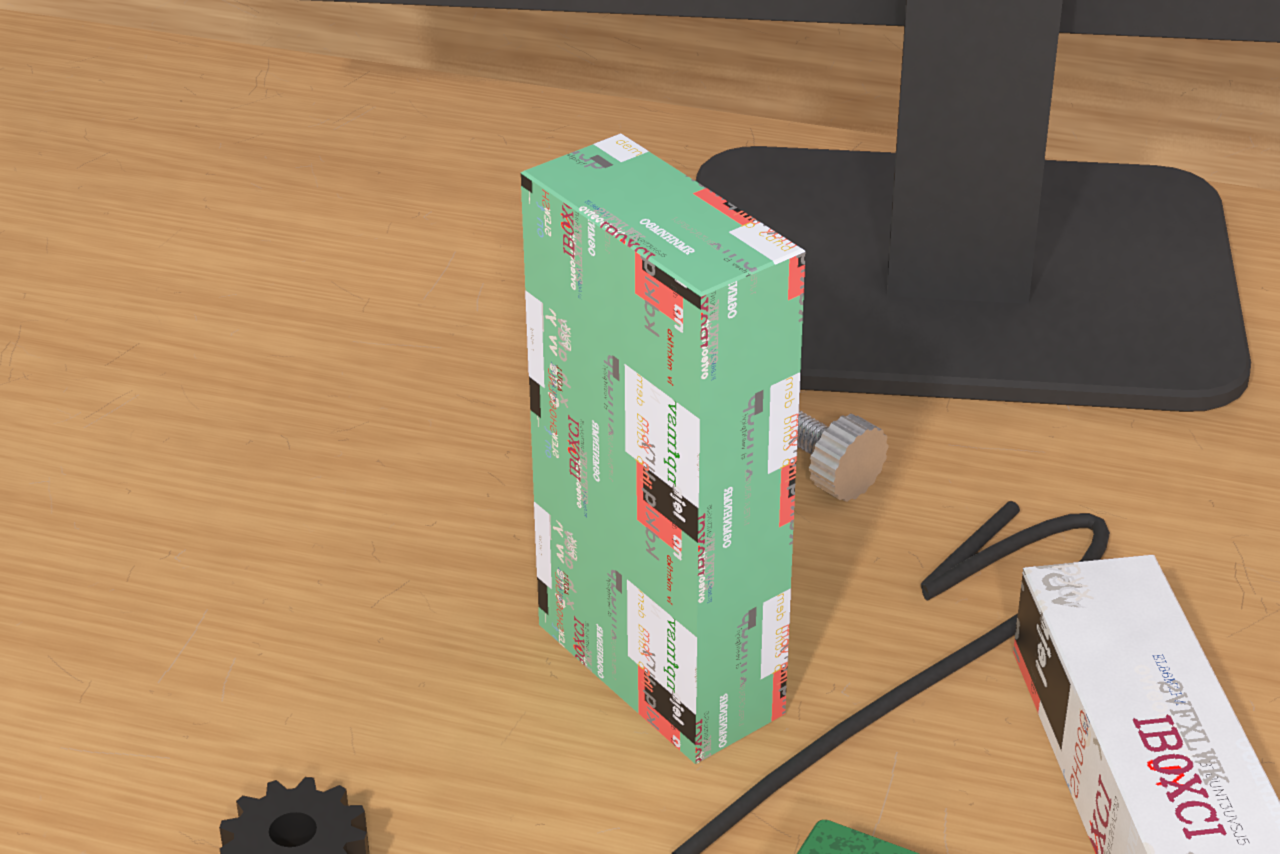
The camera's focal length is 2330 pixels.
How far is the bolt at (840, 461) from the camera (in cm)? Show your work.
Actual size ≈ 2.9 cm
Edges: (837, 498), (844, 416)
Size in pixels = √((844 - 837)² + (498 - 416)²) = 82 px
Depth = focal length × actual size / size in pixels = 2330 × 2.9 / 82 = 82.4 cm
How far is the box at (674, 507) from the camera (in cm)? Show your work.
Actual size ≈ 18.5 cm
Edges: (660, 159), (684, 754)
Size in pixels = √((684 - 660)² + (754 - 159)²) = 595 px
Depth = focal length × actual size / size in pixels = 2330 × 18.5 / 595 = 72.4 cm
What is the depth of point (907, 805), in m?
0.704
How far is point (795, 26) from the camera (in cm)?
118.3
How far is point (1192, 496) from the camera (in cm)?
82.5
